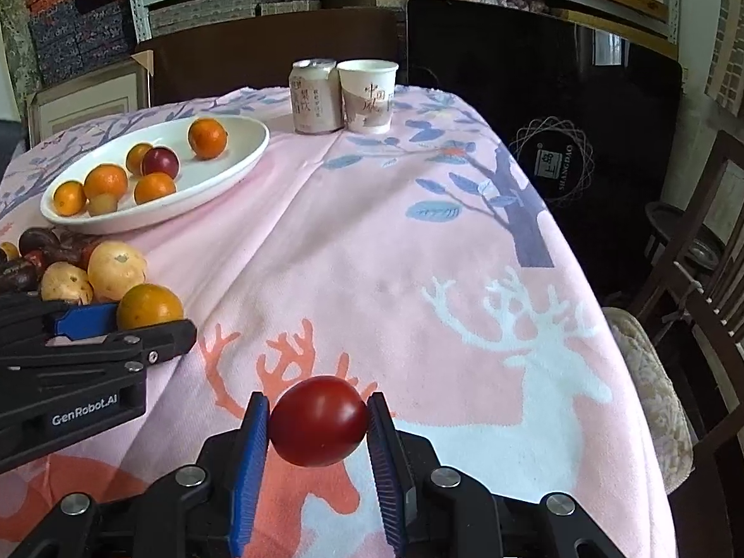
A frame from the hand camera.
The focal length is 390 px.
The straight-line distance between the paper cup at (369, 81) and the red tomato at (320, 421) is 40.0 centimetres.
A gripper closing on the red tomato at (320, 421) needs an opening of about 3.0 centimetres.
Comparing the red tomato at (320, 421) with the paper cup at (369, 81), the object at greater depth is the paper cup.
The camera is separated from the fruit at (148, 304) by 18.4 centimetres.
